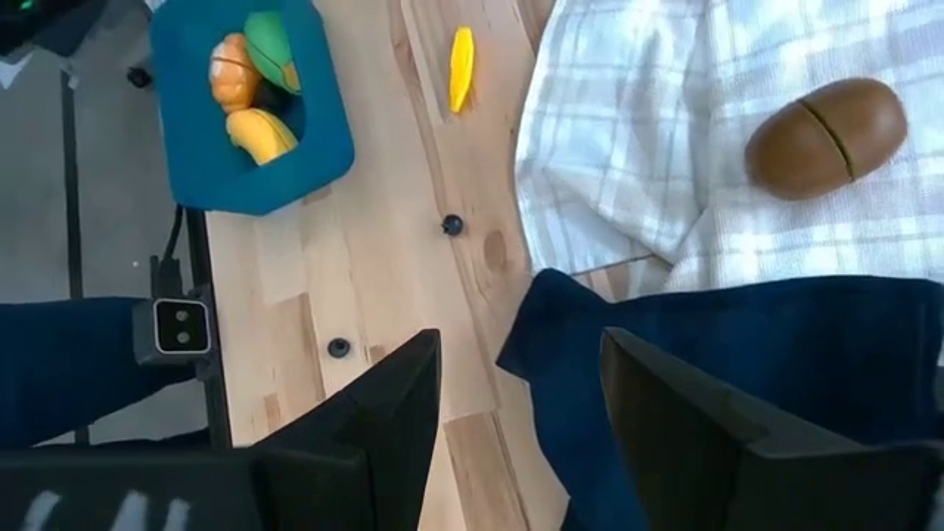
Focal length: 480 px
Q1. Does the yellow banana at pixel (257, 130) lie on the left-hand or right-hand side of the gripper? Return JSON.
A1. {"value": "left"}

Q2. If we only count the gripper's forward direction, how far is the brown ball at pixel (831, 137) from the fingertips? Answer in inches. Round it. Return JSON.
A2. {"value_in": 5}

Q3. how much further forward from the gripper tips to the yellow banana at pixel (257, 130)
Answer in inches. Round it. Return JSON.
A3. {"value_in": 11}

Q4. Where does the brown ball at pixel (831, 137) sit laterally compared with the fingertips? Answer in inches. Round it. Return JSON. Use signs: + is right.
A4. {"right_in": 6}

